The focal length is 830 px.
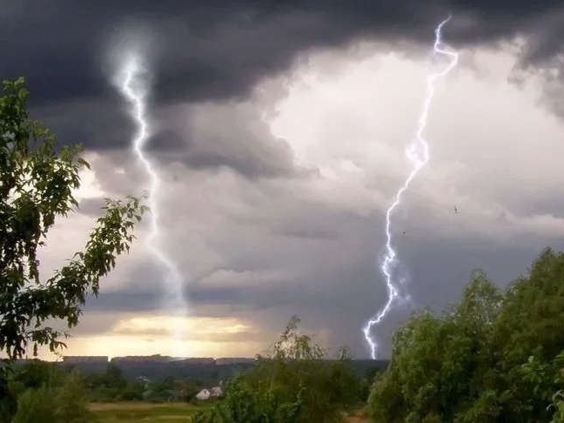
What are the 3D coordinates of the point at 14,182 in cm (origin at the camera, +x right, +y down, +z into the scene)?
(-341, -37, 1066)

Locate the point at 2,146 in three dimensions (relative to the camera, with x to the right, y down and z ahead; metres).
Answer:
(-3.54, -0.82, 10.58)

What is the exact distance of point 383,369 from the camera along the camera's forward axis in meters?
55.8

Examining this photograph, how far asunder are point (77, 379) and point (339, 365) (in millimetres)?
20782

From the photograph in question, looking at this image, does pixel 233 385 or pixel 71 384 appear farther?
pixel 71 384

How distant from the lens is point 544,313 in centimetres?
4329

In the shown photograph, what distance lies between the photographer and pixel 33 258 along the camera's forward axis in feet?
34.6

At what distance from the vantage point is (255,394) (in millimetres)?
34116

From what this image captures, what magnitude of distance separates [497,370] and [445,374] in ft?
9.82

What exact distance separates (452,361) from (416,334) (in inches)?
140

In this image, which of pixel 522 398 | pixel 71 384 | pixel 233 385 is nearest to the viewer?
pixel 233 385

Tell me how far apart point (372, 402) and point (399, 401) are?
1757mm

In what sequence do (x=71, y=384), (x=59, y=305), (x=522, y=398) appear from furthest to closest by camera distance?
(x=71, y=384) > (x=522, y=398) > (x=59, y=305)

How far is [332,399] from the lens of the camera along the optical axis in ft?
180

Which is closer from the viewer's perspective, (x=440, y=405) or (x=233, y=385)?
(x=233, y=385)

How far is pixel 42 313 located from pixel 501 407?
1551 inches

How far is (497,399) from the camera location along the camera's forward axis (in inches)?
1788

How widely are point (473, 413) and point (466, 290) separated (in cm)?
1003

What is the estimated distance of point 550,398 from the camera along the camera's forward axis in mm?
9041

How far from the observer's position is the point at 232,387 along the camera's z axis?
33.3 meters

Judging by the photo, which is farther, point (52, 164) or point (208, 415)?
point (208, 415)

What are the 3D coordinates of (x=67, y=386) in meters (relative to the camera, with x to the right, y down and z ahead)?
(-15.07, 12.33, 58.68)

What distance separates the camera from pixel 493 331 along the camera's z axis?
4918 cm
